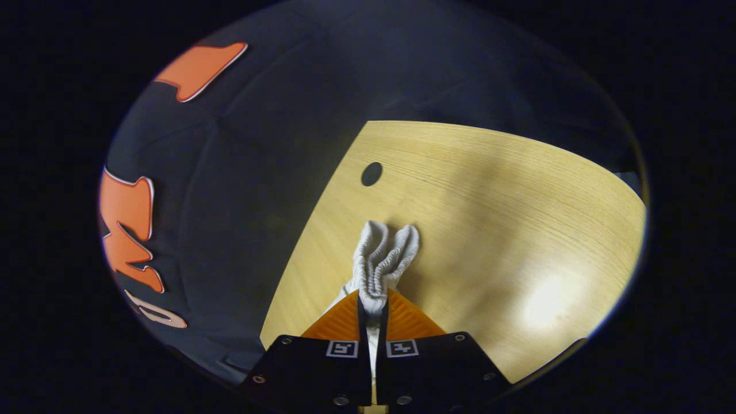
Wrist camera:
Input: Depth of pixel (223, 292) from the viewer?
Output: Estimated at 39.9 centimetres.
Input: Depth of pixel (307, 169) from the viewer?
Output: Estimated at 42.7 centimetres.
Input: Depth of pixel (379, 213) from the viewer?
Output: Estimated at 31.2 centimetres.
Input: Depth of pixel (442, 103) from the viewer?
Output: Estimated at 43.2 centimetres.
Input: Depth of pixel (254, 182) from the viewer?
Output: Estimated at 35.9 centimetres.
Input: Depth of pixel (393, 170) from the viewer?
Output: Estimated at 32.8 centimetres.
